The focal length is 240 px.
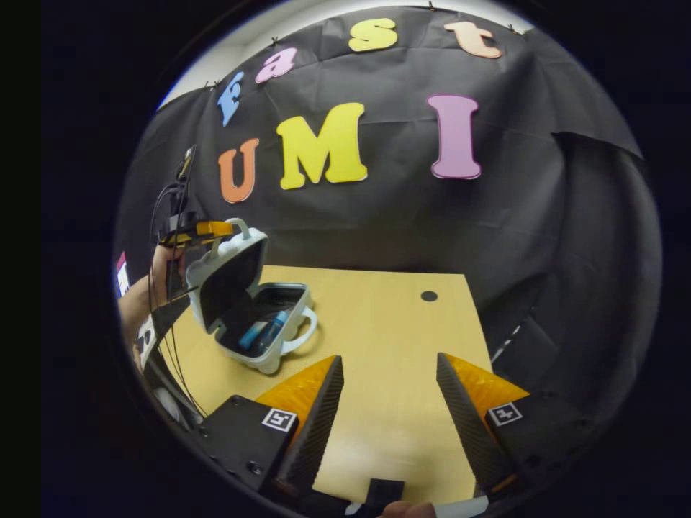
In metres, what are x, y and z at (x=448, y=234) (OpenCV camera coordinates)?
(0.330, -0.091, 0.684)

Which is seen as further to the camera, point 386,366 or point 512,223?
point 512,223

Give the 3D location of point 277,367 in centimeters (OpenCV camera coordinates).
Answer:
(-16.3, 26.9, 44.0)

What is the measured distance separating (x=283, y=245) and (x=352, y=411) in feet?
2.42

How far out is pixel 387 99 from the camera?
561mm

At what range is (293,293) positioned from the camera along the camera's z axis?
0.68 metres

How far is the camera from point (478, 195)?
0.60 meters

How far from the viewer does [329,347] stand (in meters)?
0.50

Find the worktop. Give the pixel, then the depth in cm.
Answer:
(386, 338), 50.1 cm

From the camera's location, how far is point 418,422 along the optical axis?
283 millimetres

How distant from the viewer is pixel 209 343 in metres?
0.54

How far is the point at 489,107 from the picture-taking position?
459 mm

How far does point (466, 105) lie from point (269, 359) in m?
0.93

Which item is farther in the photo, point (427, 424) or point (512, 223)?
point (512, 223)

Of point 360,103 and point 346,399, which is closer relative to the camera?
point 346,399

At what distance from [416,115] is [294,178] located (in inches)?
19.28

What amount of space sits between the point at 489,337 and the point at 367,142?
1.01 metres

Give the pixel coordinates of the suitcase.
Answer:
[253,302]

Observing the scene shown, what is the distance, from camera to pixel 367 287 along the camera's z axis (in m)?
0.72
